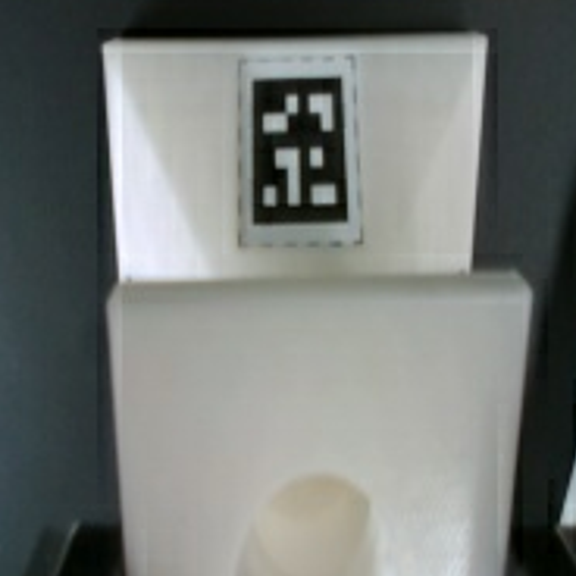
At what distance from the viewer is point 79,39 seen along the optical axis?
0.118 m

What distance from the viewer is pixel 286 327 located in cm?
6.8

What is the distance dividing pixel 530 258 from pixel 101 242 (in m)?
0.112

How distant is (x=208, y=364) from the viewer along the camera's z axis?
0.068 metres

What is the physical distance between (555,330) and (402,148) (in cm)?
6.7

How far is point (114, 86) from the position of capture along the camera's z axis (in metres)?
0.094

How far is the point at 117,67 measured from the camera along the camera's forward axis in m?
0.094

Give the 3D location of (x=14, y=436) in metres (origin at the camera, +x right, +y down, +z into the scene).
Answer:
(-0.075, 0.023, 0.135)

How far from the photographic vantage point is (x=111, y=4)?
0.116 metres

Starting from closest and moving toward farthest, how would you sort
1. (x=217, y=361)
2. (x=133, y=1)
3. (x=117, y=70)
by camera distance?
(x=217, y=361)
(x=117, y=70)
(x=133, y=1)

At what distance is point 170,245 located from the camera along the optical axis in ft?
0.313

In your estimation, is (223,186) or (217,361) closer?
(217,361)

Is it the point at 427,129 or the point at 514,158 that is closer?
the point at 427,129

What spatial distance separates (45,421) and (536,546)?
0.119 meters

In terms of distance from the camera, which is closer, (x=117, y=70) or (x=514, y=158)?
(x=117, y=70)

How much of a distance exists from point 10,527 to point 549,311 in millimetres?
153

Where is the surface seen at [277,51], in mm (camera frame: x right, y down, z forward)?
(-2, -25, 94)

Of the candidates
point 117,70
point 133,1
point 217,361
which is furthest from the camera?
point 133,1

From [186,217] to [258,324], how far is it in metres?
0.033

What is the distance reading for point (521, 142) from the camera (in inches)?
4.99

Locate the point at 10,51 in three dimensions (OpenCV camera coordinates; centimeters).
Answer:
(-6.6, -3.2, 11.7)

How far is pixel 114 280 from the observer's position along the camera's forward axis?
0.128 meters
